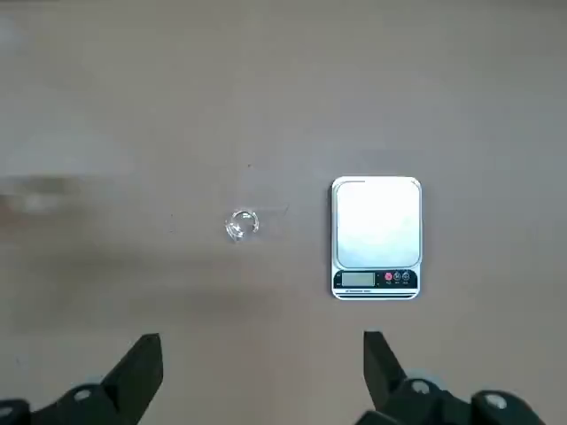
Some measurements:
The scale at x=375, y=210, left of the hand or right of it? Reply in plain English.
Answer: Right!
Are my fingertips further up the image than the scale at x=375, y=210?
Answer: No.
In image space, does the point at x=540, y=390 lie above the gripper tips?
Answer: No.
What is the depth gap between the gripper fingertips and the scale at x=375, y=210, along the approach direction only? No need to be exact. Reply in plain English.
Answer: Roughly 16 inches.
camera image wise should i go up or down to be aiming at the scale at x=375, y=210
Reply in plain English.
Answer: In the picture, up.
